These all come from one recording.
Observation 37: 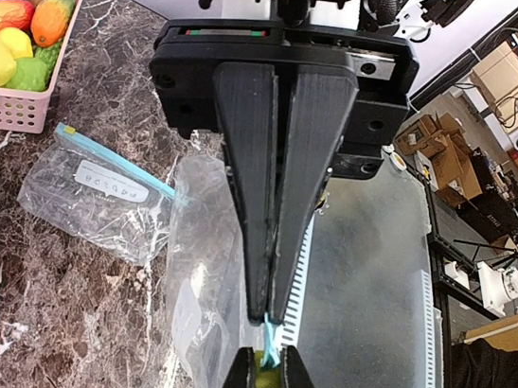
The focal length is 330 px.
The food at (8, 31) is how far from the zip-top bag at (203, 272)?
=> 388 mm.
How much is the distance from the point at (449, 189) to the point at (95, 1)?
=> 3250 mm.
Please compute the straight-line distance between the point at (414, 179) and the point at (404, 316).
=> 447 mm.
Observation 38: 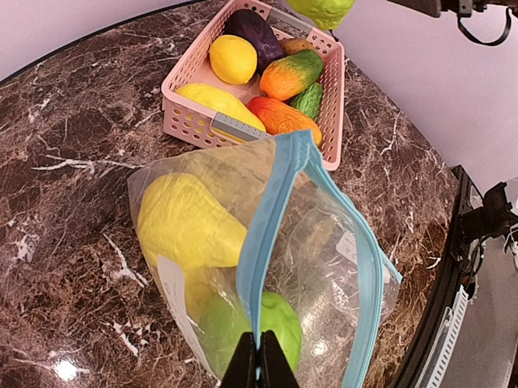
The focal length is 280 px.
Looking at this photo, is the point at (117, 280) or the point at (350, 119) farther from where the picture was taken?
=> The point at (350, 119).
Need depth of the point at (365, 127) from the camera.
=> 485 mm.
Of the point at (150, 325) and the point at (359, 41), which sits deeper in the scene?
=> The point at (359, 41).
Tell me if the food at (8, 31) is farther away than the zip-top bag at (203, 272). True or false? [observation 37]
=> True.
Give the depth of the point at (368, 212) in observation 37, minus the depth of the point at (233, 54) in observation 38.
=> 292 mm.
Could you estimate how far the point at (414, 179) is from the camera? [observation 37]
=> 866 mm.
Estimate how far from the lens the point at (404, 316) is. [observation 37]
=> 559 mm.
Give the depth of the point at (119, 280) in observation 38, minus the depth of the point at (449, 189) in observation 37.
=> -2605 mm.
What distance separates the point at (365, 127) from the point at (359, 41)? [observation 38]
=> 262 mm.
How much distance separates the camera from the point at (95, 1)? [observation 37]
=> 510 mm.
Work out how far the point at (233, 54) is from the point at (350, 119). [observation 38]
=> 244 mm.
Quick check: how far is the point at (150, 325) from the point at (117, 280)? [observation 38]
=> 56 mm.
